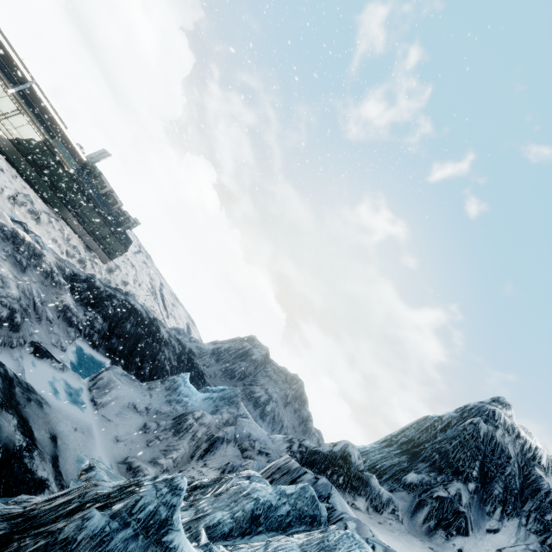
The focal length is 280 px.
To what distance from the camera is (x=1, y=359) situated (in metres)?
8.05

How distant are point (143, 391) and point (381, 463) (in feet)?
48.3

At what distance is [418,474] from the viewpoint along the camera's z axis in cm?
1586

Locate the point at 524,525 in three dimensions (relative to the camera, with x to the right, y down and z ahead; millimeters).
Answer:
(12939, 12984, 14352)

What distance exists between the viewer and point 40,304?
10.9m

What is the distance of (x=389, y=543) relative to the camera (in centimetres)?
1127

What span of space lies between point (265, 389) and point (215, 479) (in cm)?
2551

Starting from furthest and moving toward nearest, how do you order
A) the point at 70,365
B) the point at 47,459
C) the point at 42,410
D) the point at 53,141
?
1. the point at 53,141
2. the point at 70,365
3. the point at 42,410
4. the point at 47,459

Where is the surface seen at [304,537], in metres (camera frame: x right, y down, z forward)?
(0.54, 4.86, 5.13)

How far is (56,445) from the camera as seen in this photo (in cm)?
731

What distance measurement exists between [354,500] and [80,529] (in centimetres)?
1398

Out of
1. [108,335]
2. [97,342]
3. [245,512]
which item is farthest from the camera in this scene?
[108,335]

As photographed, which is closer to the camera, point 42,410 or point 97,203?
point 42,410

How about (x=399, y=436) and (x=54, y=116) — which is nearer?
(x=399, y=436)

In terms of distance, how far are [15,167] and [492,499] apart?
37.6 meters

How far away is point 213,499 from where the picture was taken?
569cm

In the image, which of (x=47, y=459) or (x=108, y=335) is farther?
(x=108, y=335)

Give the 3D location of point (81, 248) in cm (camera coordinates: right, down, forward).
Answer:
(-1767, -247, 2508)

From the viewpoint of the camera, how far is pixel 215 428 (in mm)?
12414

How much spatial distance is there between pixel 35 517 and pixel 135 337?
16648 millimetres

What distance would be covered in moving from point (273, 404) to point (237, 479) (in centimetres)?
2593

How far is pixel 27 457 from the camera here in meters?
5.82

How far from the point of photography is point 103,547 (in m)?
2.89
